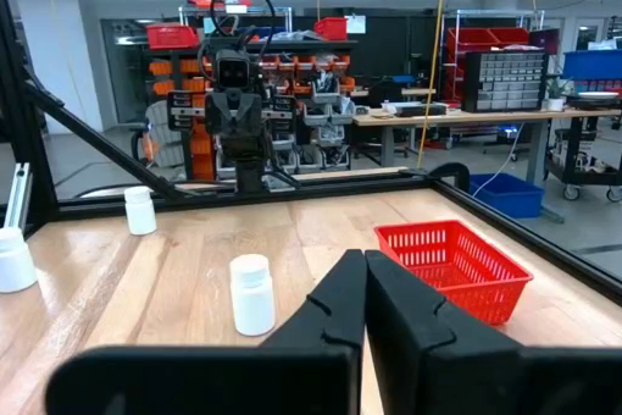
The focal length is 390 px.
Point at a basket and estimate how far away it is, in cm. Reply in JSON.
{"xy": [444, 254], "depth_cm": 49.5}
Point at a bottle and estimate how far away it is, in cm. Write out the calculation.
Location: (249, 267)
Edge pixels: (248, 254), (256, 334)
Span in pixels = sqrt((256 - 248)^2 + (334 - 254)^2) = 80 px
Actual span ≈ 7.8 cm
Depth = focal length * actual span / span in pixels = 390 * 7.8 / 80 = 38.0 cm
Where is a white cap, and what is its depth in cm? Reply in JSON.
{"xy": [1, 239], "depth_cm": 45.2}
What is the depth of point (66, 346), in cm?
37.3
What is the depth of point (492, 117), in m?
2.531
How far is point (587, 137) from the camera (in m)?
3.210
